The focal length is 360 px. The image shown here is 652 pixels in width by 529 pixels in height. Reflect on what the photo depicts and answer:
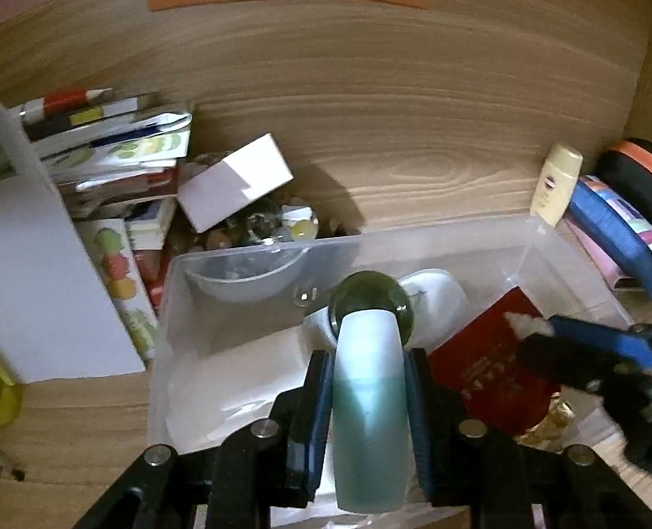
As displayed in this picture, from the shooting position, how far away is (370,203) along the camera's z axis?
0.335 meters

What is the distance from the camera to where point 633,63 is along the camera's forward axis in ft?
0.863

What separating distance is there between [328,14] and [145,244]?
202 millimetres

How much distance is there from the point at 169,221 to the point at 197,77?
112 millimetres

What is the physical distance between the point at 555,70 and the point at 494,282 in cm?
23.4

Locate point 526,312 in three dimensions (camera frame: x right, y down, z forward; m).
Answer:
(0.108, 0.026, 0.171)

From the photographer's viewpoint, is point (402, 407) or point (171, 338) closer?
point (402, 407)

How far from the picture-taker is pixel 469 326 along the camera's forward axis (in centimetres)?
18.1

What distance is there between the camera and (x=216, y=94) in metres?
0.242

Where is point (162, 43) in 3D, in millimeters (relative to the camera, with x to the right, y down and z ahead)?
(-123, -158, 205)

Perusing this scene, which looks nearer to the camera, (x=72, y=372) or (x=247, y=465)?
(x=247, y=465)

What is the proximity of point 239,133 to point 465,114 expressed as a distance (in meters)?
0.201

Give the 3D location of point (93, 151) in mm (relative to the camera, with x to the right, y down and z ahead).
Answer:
(-134, -63, 166)

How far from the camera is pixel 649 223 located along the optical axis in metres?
0.263

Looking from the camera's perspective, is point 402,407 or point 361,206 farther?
point 361,206

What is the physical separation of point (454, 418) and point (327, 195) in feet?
0.861

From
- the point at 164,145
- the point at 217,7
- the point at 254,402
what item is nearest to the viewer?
the point at 254,402

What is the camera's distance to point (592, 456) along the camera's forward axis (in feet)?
0.180

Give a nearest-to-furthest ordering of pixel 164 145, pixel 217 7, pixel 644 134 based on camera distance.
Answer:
pixel 164 145 → pixel 217 7 → pixel 644 134

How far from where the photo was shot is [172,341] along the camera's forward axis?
162 millimetres

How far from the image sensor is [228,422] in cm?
12.6

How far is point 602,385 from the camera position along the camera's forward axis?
0.095 metres

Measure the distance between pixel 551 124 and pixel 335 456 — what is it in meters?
0.384
